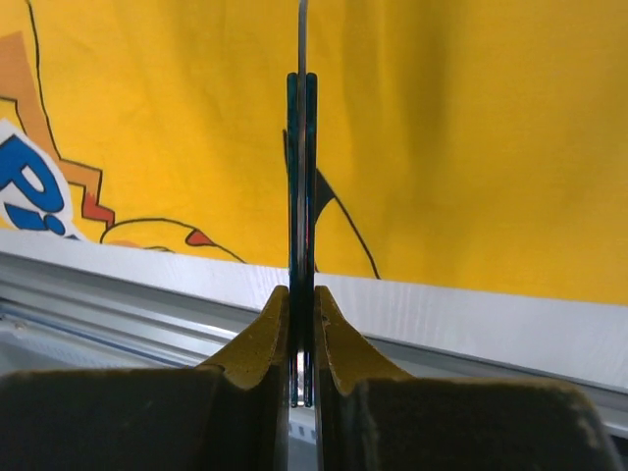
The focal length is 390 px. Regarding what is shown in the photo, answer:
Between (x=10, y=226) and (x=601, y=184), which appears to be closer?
(x=601, y=184)

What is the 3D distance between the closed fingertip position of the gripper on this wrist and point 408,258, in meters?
0.060

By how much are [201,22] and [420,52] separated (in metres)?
0.083

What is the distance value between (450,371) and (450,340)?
0.028 meters

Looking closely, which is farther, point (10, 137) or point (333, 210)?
point (10, 137)

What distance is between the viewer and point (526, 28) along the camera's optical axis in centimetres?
11.4

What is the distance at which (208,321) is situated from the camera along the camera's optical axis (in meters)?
0.281

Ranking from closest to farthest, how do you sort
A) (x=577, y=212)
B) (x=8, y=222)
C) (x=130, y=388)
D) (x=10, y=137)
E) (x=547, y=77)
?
(x=130, y=388) → (x=547, y=77) → (x=577, y=212) → (x=10, y=137) → (x=8, y=222)

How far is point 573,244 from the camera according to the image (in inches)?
5.91

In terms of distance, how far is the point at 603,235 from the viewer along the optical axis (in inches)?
5.66

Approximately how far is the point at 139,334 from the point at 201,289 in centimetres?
11.4

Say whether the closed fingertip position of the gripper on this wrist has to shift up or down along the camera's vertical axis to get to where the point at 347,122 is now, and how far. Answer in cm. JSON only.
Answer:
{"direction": "up", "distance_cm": 6.6}

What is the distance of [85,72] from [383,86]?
0.460ft

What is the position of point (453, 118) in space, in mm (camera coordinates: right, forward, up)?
(50, 137, 43)

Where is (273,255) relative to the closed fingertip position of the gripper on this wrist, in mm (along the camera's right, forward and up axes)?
(-19, 62, 11)

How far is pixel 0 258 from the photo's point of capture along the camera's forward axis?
33.6 centimetres

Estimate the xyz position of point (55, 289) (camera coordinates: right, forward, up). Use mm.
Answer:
(-229, 337, -45)

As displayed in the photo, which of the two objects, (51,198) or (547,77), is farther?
(51,198)

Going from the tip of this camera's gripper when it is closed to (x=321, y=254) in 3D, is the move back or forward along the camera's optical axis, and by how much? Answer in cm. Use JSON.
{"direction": "forward", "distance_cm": 5.0}

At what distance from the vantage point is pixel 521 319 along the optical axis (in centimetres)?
18.3

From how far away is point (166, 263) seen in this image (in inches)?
9.94

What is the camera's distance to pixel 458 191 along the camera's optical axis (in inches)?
6.02

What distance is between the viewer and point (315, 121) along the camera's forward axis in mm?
109

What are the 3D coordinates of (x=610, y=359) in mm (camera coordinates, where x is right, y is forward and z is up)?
(140, 179, -57)

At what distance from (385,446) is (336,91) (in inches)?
5.34

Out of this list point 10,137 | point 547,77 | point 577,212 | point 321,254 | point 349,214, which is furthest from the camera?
point 10,137
